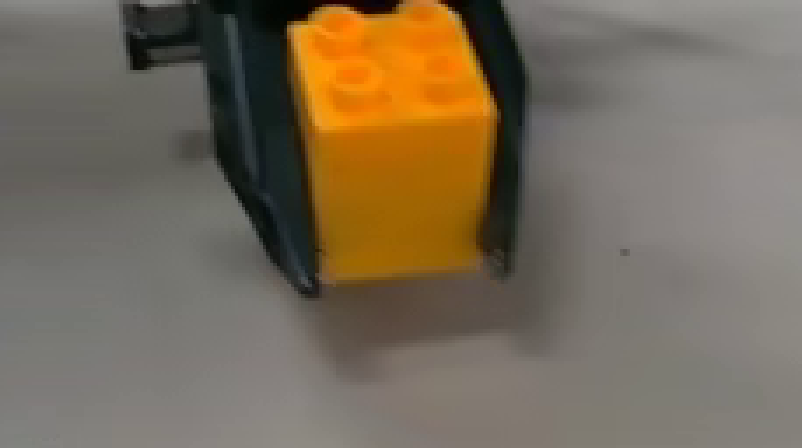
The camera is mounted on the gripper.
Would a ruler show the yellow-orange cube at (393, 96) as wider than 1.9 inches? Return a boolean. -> false
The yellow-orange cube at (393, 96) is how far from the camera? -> roughly 9.8 inches
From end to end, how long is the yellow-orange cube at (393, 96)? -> roughly 1.9 inches
